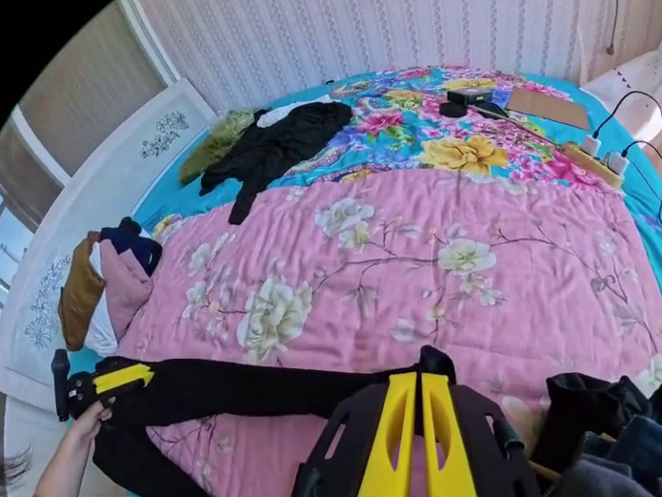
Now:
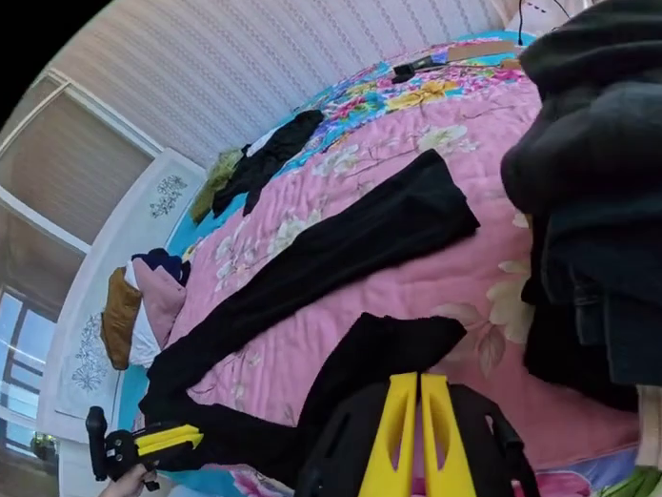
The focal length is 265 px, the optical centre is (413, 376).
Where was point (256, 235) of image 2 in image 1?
[237, 270]
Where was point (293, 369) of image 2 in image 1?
[266, 486]
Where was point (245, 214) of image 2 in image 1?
[232, 221]
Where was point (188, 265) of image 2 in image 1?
[159, 249]
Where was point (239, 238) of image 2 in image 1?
[218, 258]
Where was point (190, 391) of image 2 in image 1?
[150, 428]
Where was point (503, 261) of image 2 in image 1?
hidden
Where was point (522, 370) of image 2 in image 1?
out of view
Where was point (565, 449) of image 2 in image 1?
out of view
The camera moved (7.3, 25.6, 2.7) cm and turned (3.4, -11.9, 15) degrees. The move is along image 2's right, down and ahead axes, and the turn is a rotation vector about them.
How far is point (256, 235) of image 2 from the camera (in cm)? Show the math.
Same point in image 1: (237, 270)
Lens distortion: too large to triangulate
Estimated depth ≈ 56.7 cm
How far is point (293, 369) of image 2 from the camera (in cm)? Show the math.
Same point in image 1: (266, 486)
Lens distortion: too large to triangulate
Estimated depth ≈ 36.7 cm
